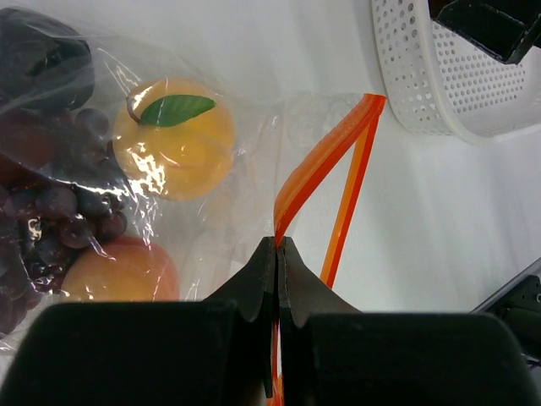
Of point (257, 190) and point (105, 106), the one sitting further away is point (257, 190).
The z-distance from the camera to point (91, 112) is 244 mm.
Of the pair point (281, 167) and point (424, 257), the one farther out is point (424, 257).
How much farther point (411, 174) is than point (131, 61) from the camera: 137 mm.
